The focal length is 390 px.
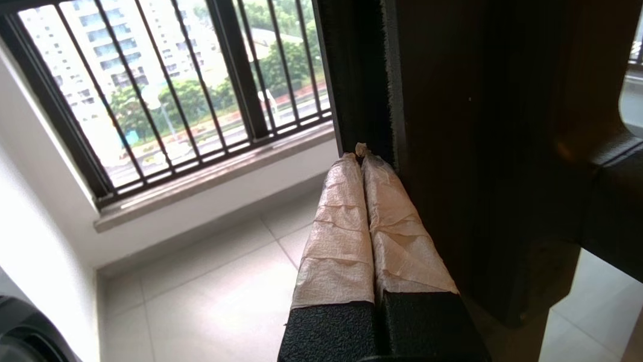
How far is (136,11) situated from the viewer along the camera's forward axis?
147.6 cm

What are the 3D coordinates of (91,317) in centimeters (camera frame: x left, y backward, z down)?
(82.9, -139.2, 49.1)

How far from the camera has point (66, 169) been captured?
1491mm

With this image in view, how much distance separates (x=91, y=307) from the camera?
1.438 meters

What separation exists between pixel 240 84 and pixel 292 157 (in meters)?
0.415

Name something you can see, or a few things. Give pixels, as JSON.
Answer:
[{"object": "black bar handle", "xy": [640, 208]}]

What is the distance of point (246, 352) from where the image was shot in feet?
4.290

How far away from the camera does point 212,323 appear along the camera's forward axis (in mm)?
1430

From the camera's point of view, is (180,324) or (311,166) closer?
(180,324)

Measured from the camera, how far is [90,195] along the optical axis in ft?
5.287

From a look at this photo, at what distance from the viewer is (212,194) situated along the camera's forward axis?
1.807 meters

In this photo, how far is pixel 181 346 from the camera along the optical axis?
136.1cm

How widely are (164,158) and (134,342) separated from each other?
30.66 inches

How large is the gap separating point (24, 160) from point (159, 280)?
67.4cm

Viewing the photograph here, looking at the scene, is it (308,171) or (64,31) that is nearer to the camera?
(64,31)

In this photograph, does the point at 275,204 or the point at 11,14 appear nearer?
the point at 11,14

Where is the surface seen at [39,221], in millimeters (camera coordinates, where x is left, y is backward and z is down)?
(971, -1340, 139)

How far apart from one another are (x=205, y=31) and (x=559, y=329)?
1665 mm
